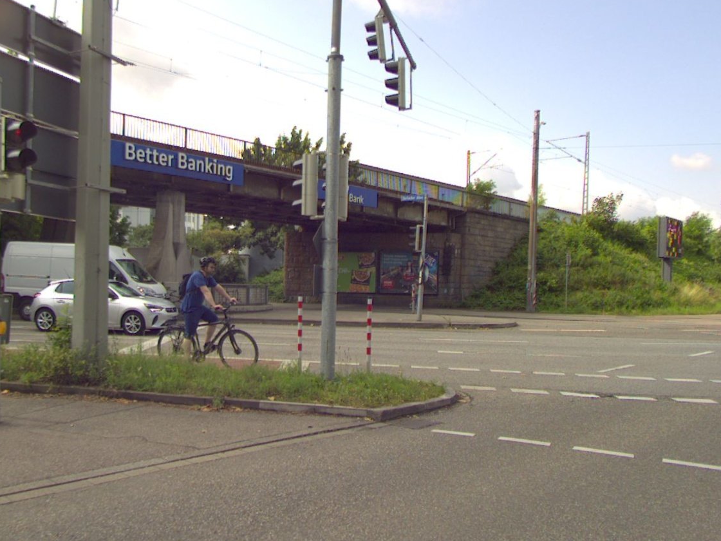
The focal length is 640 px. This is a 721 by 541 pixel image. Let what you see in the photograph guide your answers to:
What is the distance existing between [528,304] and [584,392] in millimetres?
32586

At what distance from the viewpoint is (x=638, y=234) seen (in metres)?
59.1

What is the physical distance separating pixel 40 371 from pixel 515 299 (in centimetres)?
3702

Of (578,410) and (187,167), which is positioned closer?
(578,410)

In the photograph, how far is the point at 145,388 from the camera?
762cm

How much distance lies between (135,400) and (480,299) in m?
36.6

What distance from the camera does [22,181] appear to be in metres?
7.96

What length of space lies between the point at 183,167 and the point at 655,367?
18.3 metres

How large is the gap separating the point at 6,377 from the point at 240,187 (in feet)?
72.0

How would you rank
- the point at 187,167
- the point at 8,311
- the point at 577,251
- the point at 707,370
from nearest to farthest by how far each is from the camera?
1. the point at 707,370
2. the point at 8,311
3. the point at 187,167
4. the point at 577,251

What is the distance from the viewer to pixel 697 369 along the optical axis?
12.8 m

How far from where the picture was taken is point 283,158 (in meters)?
8.39

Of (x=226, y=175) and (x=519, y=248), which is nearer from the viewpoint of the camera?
(x=226, y=175)

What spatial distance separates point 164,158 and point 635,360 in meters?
17.9

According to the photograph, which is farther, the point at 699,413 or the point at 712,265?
the point at 712,265

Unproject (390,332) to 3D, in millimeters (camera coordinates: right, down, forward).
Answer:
(863, 1797, 19747)

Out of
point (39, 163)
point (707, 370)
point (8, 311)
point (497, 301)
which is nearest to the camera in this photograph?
point (39, 163)

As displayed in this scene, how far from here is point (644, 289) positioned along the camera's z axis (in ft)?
145

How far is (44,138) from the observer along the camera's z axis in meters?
8.26

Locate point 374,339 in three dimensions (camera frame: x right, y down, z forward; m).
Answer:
(0.32, 1.74, 16.86)

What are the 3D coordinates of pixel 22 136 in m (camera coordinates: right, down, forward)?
(-4.46, -1.73, 7.96)

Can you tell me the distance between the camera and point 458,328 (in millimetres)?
21678

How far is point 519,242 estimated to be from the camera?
47.8 metres
